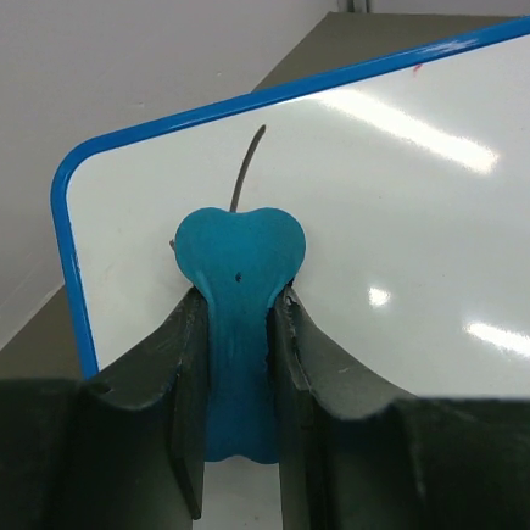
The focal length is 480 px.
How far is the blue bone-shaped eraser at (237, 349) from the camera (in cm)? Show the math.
Physical size ≈ 6.2 cm
Edge pixels: (236, 454), (240, 213)
Apparent size = √((240 − 236)² + (454 − 213)²) = 241 px
Depth = focal length × physical size ÷ apparent size = 480 × 6.2 ÷ 241 = 12.3 cm
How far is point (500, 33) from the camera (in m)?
0.147
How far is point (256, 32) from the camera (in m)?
0.448
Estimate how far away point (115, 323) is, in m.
0.165
